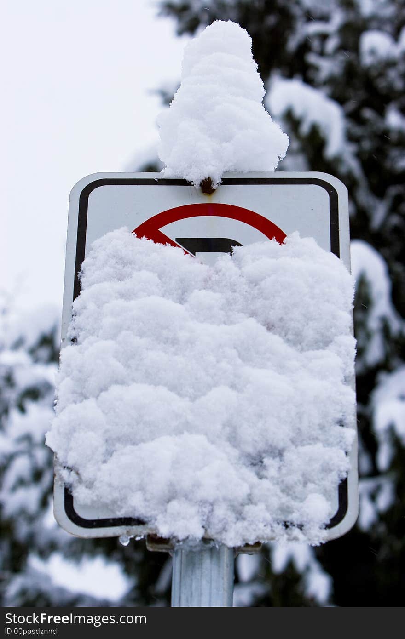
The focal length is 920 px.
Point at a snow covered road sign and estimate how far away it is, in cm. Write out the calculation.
Pixel: (203, 239)
Edge pixels: (126, 533), (226, 175)
Size in the image = sqrt((226 - 126)^2 + (533 - 175)^2) = 372 px
Real size: about 39.9 cm
Depth = focal length * real size / size in the image = 920 * 39.9 / 372 = 98.7 cm
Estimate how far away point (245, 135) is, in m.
1.010
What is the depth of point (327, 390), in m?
0.890
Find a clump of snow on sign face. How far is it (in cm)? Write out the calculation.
Pixel: (211, 387)
Edge pixels: (111, 234), (308, 540)
Size in the image = sqrt((308 - 111)^2 + (540 - 234)^2) = 364 px
Real size: about 35.5 cm
Depth = focal length * real size / size in the image = 920 * 35.5 / 364 = 89.7 cm
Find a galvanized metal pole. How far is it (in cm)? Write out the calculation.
Pixel: (203, 576)
Edge pixels: (171, 603), (233, 550)
Size in the image = sqrt((233 - 171)^2 + (603 - 550)^2) = 82 px
Real size: about 7.9 cm
Depth = focal length * real size / size in the image = 920 * 7.9 / 82 = 88.6 cm
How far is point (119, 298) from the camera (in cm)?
94.7
